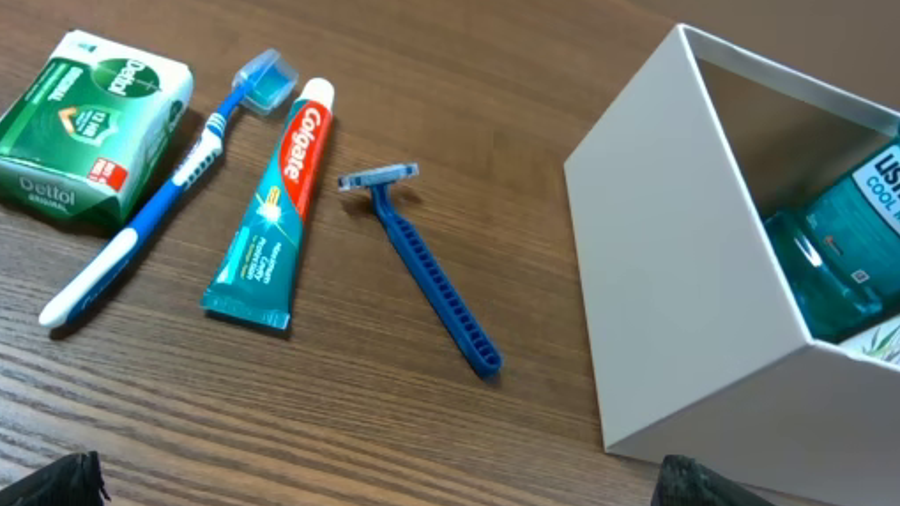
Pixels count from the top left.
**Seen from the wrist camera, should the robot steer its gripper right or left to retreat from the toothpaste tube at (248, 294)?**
Right

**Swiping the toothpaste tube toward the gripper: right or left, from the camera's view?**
Right

